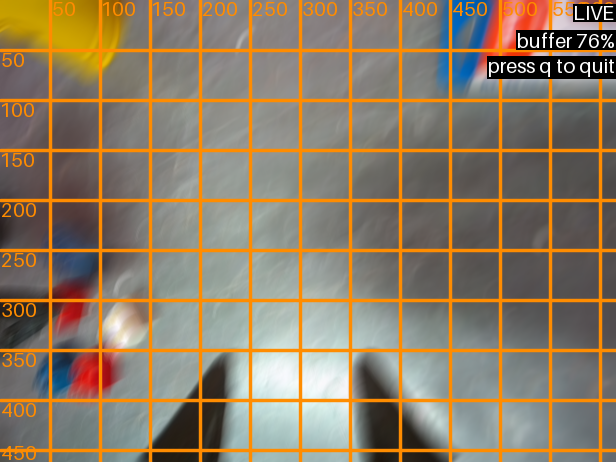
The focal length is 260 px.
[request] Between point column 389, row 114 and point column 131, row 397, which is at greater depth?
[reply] Point column 131, row 397
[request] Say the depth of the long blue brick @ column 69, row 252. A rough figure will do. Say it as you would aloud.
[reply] Twenty-five centimetres
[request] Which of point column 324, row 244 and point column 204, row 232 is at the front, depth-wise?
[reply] Point column 324, row 244
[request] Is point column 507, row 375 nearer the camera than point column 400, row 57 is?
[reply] Yes
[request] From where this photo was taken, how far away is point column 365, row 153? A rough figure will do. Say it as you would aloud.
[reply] Seventeen centimetres
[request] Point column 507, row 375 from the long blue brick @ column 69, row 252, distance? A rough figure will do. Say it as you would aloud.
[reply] Thirty-six centimetres
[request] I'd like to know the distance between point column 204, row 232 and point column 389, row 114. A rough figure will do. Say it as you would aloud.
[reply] Sixteen centimetres
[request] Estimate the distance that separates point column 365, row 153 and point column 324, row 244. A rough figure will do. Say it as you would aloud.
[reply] Six centimetres
